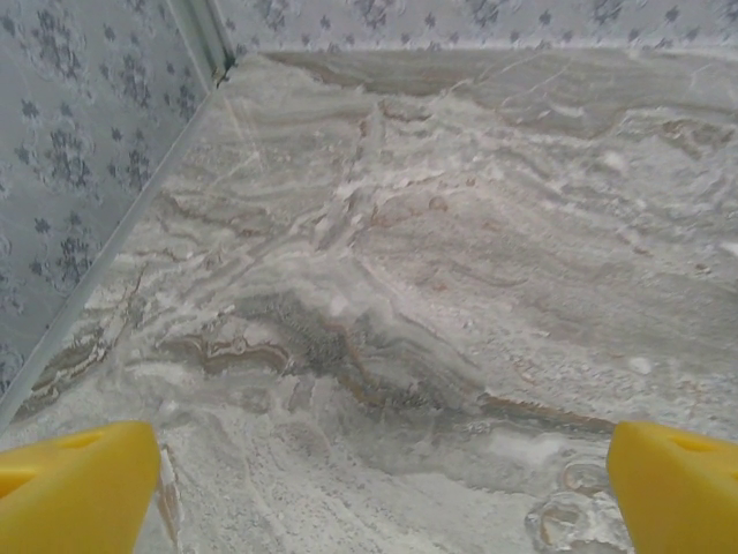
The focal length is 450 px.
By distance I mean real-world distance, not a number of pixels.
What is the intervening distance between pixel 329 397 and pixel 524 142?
256mm

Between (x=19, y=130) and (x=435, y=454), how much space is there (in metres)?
0.366

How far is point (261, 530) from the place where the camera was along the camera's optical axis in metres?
0.219

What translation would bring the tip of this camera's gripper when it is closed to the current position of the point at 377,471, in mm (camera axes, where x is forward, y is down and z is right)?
(137, 64, 0)

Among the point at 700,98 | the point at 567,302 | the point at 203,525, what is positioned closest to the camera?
the point at 203,525

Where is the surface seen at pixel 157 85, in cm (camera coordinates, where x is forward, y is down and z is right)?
(46.8, -20.0, -22.7)

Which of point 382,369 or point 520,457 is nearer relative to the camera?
point 520,457

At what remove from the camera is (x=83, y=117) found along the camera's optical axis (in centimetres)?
38.3

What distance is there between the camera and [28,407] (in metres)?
0.272

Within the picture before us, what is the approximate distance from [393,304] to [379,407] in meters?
0.068

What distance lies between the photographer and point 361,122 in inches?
16.01

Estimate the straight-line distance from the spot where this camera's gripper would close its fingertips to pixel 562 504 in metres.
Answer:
0.164

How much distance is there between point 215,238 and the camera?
0.341 meters

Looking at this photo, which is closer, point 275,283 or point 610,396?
point 610,396

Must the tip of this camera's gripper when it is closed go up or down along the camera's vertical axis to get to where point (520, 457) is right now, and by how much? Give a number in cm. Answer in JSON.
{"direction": "down", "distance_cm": 5.5}

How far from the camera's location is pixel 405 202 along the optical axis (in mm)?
341

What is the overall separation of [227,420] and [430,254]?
0.539 ft

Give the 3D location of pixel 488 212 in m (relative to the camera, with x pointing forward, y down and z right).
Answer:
(0.325, -0.047, 0.082)

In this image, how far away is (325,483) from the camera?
22.9 cm

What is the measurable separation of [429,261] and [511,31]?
31.4 cm

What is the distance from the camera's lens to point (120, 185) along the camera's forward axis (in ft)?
1.402

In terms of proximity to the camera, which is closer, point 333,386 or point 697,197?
point 333,386

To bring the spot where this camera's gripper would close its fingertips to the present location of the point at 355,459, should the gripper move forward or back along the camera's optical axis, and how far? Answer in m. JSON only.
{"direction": "forward", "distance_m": 0.141}

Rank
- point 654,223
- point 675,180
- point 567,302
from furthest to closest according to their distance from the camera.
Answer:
point 675,180 > point 654,223 > point 567,302

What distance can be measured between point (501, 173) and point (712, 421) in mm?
209

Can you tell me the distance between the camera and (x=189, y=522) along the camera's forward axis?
0.737 ft

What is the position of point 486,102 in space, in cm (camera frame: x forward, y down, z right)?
(40.5, -15.8, 10.0)
